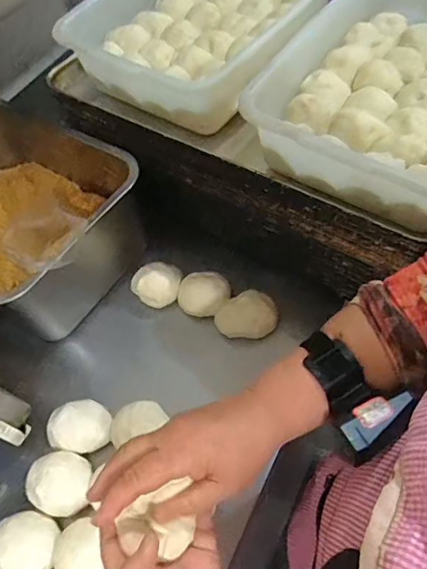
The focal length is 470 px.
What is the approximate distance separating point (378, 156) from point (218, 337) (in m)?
0.310

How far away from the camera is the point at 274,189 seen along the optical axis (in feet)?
1.747

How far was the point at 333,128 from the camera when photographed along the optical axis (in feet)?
1.703

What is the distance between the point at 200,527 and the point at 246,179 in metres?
0.366

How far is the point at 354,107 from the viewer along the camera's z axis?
1.710ft

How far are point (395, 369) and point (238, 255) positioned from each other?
362 mm

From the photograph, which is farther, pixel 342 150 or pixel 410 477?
pixel 342 150

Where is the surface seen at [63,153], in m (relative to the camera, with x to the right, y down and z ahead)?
(-0.225, -0.200, 0.748)

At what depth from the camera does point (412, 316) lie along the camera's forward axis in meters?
0.351

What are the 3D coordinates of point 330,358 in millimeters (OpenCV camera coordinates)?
(93, 59, 362)

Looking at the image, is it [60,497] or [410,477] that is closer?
[410,477]

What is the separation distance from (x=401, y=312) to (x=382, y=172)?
14.8 centimetres

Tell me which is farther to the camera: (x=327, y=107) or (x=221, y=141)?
(x=221, y=141)

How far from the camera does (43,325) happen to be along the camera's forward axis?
649 millimetres

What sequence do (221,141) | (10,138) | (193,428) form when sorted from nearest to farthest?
(193,428), (221,141), (10,138)

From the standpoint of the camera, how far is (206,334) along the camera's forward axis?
0.646 metres

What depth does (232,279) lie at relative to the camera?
2.389ft

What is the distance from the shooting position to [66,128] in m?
0.694

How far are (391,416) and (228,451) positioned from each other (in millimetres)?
123

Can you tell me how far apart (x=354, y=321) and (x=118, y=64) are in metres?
0.421

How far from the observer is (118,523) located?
35.3 centimetres

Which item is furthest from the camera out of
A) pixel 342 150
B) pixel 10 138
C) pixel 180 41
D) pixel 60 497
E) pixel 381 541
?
pixel 10 138

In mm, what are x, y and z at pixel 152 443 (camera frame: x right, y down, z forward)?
(-42, 114, 346)
